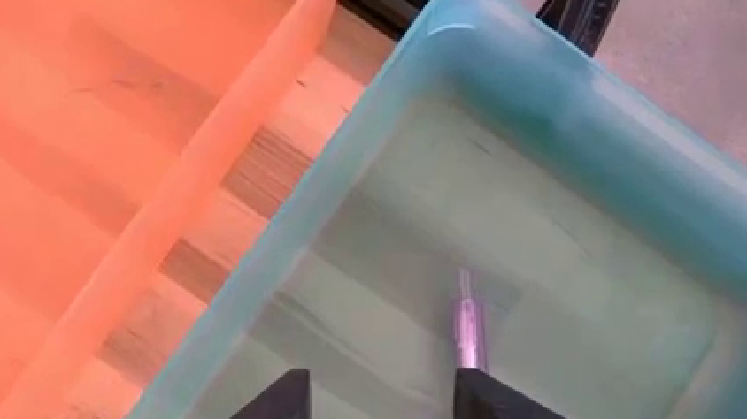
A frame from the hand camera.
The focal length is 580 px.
How far to the side of the end effector does the orange bin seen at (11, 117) lie (cm)? Leave out the unit. Count left as positive. 15.0
how much up/down does the arm need to go, in the gripper's frame, to face the orange bin straight on
Answer in cm. Leave out the unit. Count up as positive. 4.1
Along the direction of approach, how far does the orange bin lie ahead of the tips (cm)? Leave out the unit. 15.9
